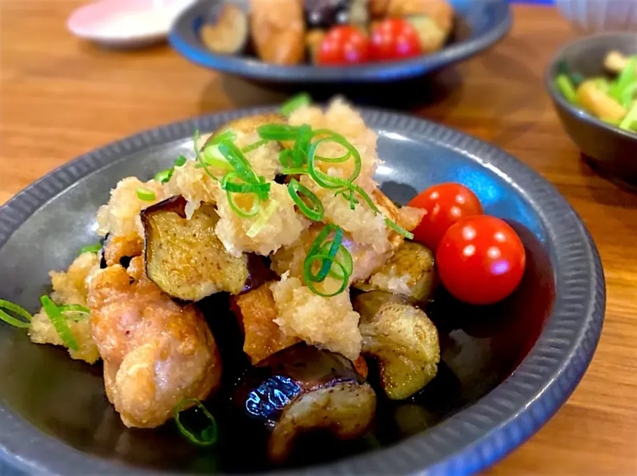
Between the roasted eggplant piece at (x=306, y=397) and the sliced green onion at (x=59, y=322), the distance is 9.0cm.
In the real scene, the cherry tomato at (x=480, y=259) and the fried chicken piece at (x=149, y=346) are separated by 11.2cm, point to point.
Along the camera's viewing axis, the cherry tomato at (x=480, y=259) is 31.8cm out.
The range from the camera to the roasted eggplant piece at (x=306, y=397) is 27.9cm.
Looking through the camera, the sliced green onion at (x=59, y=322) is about 31.2cm away.
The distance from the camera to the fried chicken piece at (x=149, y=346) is 28.6cm.
